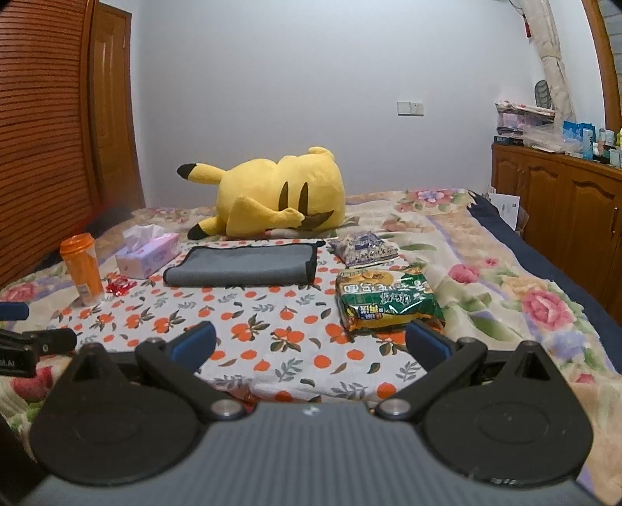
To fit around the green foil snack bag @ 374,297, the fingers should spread 137 mm.
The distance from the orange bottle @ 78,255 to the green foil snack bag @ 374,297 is 535 mm.
